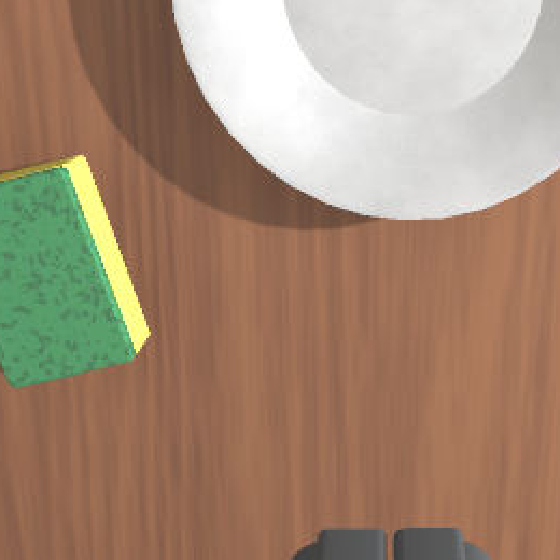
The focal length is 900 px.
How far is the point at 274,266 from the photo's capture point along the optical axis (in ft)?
1.297

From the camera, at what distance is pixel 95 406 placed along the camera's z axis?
0.429 metres

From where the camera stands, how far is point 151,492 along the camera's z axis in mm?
442

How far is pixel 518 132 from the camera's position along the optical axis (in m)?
0.350

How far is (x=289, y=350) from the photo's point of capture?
408mm

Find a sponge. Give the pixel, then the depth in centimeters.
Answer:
(44, 272), 37.8 centimeters

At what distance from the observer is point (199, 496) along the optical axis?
1.442 ft

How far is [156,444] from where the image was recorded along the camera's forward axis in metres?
0.432

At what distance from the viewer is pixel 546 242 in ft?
1.237
